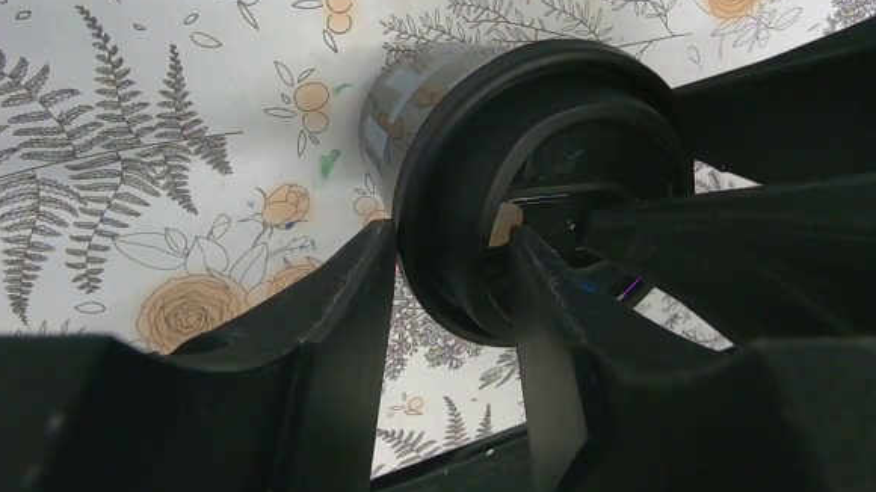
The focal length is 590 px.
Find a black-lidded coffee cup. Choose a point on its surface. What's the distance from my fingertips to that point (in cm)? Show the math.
Where the fingertips would meet: pixel (449, 238), depth ~ 14.9 cm
Black-lidded coffee cup: pixel (485, 139), depth ~ 13.7 cm
Forward = object depth - fingertip depth = 13.7 - 14.9 = -1.2 cm
Right of the fingertips ~ 0.8 cm
Down from the fingertips ~ -2.4 cm
Straight-line distance = sqrt(forward**2 + right**2 + down**2) = sqrt((-1.2)**2 + 0.8**2 + (-2.4)**2) = 2.8 cm
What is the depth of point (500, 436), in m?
0.33
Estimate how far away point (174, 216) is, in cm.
21.5
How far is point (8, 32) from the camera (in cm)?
17.7
